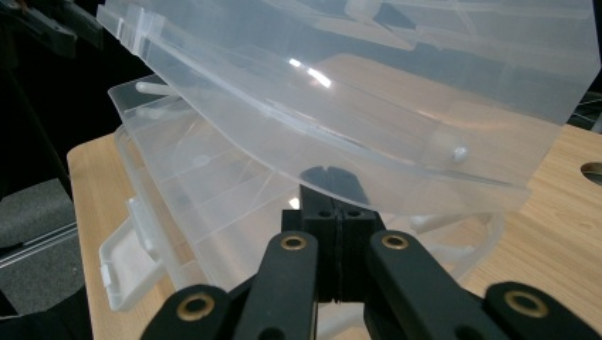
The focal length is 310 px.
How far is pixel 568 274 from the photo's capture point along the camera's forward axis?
259 mm

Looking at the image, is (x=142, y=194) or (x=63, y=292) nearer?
(x=142, y=194)

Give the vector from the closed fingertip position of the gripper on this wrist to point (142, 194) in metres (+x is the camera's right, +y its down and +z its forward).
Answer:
(-0.132, 0.013, 0.128)

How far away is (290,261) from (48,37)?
0.307 meters

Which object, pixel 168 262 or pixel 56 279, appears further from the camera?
pixel 56 279

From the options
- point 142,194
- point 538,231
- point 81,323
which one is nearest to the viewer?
point 142,194

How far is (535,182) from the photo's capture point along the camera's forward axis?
1.134 ft

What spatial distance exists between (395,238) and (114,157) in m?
0.499

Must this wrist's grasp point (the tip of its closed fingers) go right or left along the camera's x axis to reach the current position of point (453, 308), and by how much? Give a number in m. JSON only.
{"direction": "right", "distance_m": 0.017}

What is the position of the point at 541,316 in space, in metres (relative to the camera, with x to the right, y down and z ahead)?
(0.040, 0.024, 0.050)

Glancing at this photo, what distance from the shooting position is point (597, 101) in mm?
1585

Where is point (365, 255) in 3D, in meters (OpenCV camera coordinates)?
(0.017, 0.022, 0.080)

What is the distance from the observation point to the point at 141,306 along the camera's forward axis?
0.273 m

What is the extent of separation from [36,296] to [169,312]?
1.377 metres

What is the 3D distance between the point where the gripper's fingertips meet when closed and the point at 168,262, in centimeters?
13.7

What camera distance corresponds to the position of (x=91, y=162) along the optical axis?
0.462 m

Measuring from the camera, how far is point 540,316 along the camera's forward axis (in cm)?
5.0

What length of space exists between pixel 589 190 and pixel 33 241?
167.7 centimetres

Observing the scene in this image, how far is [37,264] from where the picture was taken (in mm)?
1144

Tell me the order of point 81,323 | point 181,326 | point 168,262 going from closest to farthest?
1. point 181,326
2. point 168,262
3. point 81,323

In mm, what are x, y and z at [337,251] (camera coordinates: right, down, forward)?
(10, 21, 81)

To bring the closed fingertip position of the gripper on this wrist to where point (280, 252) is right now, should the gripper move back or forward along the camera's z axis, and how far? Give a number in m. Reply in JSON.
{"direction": "back", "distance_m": 0.045}

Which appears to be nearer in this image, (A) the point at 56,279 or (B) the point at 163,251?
(B) the point at 163,251

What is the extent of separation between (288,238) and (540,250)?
0.309 metres

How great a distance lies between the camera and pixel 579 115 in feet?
4.990

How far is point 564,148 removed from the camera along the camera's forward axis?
1.270ft

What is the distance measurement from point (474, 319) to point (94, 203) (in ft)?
1.457
